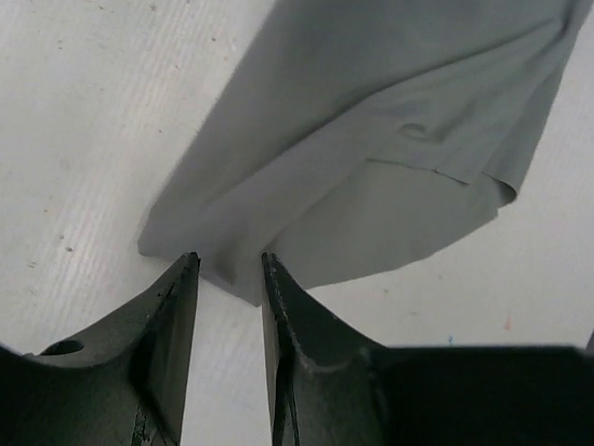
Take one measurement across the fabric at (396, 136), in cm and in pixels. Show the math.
Actual size ~ 16.0 cm
Edges: (251, 48), (505, 203)
Size in pixels = sqrt((505 - 251)**2 + (203 - 48)**2) = 298 px
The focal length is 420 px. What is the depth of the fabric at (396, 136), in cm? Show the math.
Depth = focal length * actual size / size in pixels = 420 * 16.0 / 298 = 22.6 cm
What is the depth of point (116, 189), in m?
0.20
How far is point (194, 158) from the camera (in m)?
0.20
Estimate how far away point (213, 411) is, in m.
0.21
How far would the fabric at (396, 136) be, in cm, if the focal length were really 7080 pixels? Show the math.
Depth = focal length * actual size / size in pixels = 7080 * 16.0 / 298 = 380.1 cm
